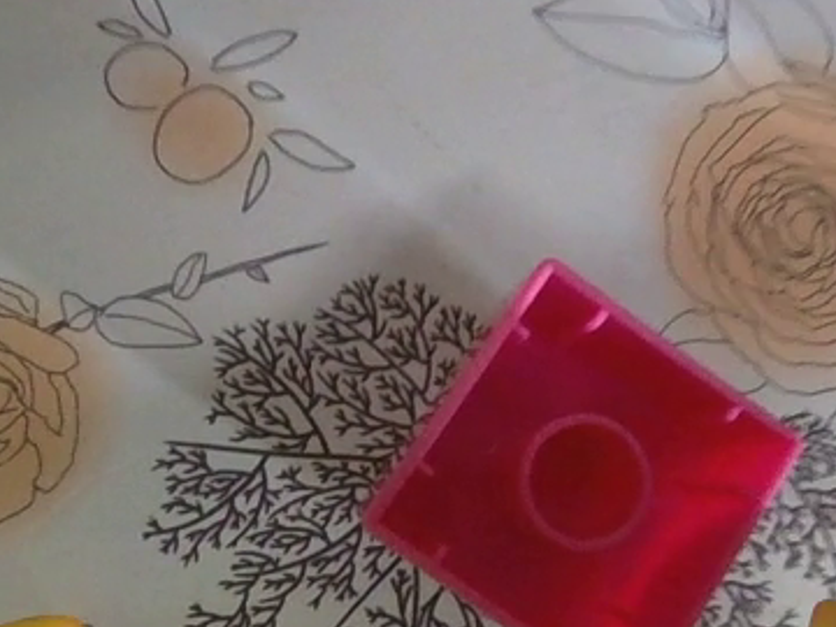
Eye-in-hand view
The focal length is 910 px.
the pink lego seen at (586,486) observed depth ... 0.088 m
the pink lego seen at (586,486) width ... 0.031 m
